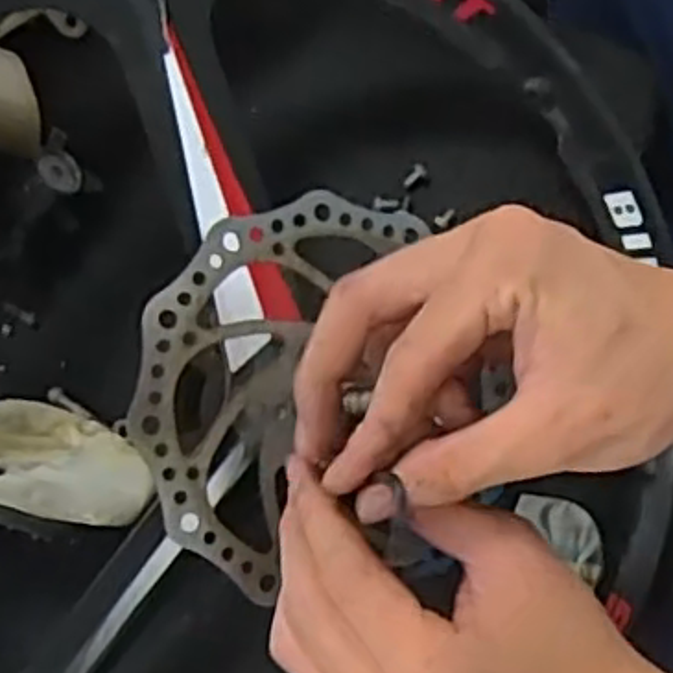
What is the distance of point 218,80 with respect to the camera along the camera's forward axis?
449 mm

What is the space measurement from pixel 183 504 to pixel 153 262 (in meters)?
0.189

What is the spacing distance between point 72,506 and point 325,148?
22.3 cm

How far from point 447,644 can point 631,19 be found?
1.277 feet

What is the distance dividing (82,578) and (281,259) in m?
0.217

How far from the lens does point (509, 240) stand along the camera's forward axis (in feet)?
0.986

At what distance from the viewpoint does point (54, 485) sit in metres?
0.415

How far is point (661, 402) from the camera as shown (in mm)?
294

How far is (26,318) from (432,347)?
0.972ft

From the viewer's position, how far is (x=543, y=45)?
48.8cm

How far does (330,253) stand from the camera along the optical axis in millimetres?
397

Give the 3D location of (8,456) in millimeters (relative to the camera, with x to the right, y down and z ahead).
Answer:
(-151, 57, 484)

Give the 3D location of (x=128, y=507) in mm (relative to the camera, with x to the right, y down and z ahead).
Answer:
(-86, 72, 426)

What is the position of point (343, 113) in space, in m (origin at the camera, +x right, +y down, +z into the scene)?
(0.005, -0.109, 0.538)

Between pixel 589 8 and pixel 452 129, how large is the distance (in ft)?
0.372

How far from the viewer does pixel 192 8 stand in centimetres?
44.2

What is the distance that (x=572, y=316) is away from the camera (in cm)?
28.9

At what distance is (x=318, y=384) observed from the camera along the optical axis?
310 millimetres
